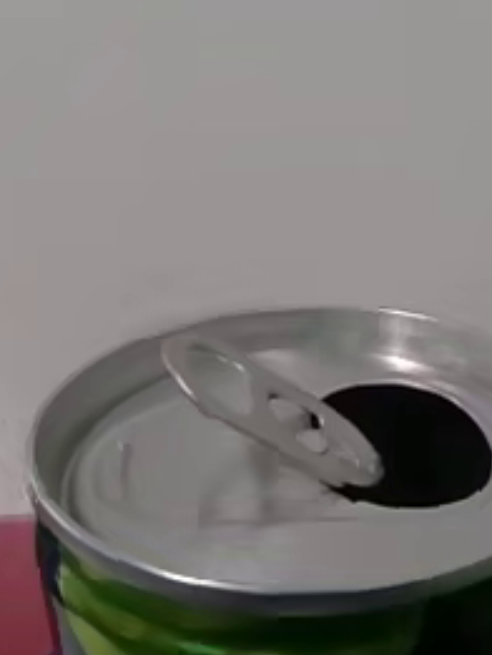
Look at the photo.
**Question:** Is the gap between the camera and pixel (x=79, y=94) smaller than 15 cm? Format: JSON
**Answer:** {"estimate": false}

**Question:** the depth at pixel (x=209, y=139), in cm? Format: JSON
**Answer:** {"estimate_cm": 31}

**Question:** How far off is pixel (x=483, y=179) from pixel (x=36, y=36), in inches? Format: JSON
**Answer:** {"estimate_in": 7}

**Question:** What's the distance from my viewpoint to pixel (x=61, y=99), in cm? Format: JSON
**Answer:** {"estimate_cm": 36}

